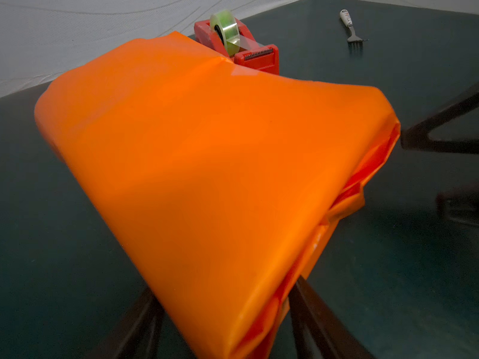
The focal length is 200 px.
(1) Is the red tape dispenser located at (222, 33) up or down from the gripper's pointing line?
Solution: The gripper should go up.
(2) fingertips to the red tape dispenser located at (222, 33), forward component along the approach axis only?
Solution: 21.7 cm from the fingertips.
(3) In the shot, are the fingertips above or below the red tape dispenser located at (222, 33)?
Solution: The fingertips appear below the red tape dispenser located at (222, 33) in the shot.
